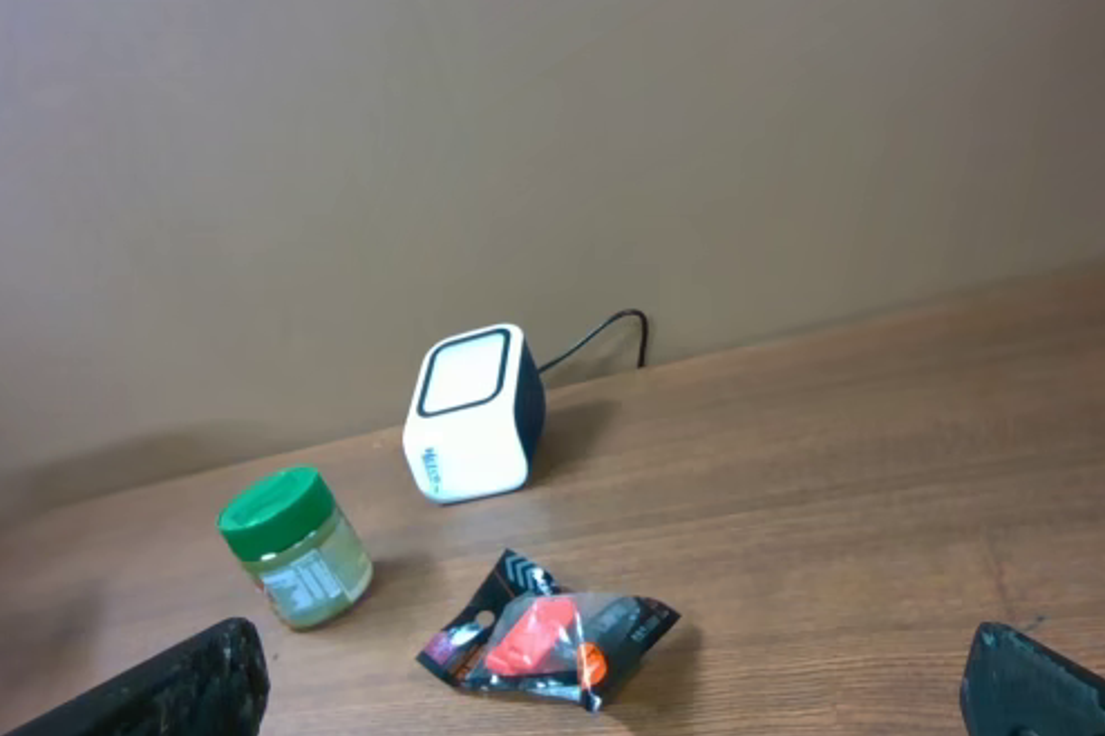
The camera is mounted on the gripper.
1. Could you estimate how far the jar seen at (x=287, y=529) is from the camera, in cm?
approximately 42.6 centimeters
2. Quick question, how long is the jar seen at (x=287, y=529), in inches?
approximately 3.8 inches
